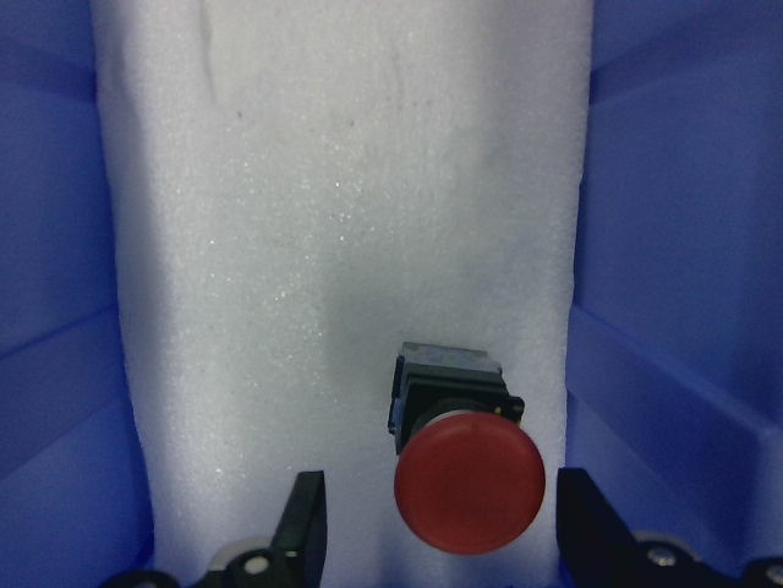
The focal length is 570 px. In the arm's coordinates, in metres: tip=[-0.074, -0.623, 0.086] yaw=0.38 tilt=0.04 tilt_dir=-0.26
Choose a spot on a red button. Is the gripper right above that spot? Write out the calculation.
Red button: pixel (469, 480)
Where the gripper would land: (438, 499)
Gap right in the picture ~ 0.006 m
Gap up in the picture ~ 0.015 m
Picture right, in the arm's axes = (cos(yaw), sin(yaw)) = (cos(0.38), sin(0.38)) = (0.929, 0.371)
Picture up, in the arm's axes = (-sin(yaw), cos(yaw)) = (-0.371, 0.929)
Move = gap right * picture right + gap up * picture up = 0.006 * (0.929, 0.371) + 0.015 * (-0.371, 0.929) = (0.000, 0.016) m
New position = tip + move = (-0.074, -0.623) + (0.000, 0.016) = (-0.074, -0.607) m
Distance to move = sqrt(0.000**2 + 0.016**2) = 0.016 m
Lined up (within 0.02 m)? 0.016 < 0.02, so yes
